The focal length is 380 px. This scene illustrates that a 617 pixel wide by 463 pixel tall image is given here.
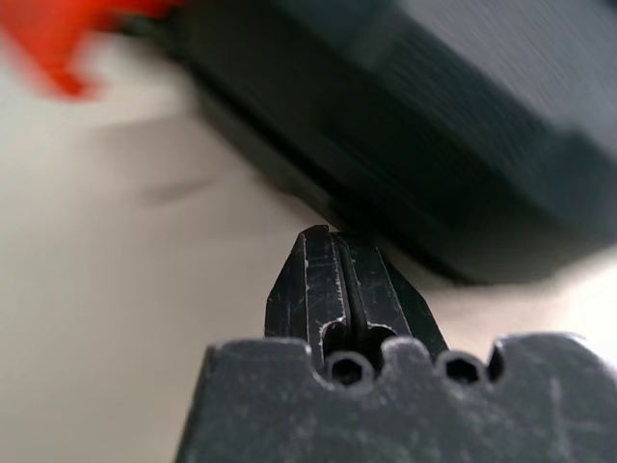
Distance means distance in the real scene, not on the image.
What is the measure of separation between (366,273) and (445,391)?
0.027 meters

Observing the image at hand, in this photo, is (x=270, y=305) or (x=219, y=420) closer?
(x=219, y=420)

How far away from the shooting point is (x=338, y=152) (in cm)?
7.2

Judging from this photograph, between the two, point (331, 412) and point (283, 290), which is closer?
point (331, 412)

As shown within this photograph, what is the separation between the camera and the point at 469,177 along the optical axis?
61 mm

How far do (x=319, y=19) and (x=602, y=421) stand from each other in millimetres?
67

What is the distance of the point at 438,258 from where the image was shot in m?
0.075

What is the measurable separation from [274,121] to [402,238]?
0.035 m

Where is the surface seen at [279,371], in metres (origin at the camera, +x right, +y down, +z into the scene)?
(-0.004, 0.019, 0.052)

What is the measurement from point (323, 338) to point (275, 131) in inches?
1.71

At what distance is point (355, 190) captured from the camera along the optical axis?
0.075 meters

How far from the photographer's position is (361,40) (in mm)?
60

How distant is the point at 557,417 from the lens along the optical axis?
0.151 feet

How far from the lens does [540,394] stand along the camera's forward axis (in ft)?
0.159

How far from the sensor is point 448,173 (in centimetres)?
6.2

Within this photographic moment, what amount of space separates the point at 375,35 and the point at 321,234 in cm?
4.0

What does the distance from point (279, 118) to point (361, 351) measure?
0.046 m

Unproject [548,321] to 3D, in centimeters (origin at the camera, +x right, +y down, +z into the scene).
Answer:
(6.9, 2.6, 10.8)

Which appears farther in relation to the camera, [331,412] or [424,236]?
[424,236]

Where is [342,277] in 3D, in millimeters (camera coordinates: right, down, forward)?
(7, 9, 70)

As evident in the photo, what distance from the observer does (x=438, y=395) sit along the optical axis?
48 mm
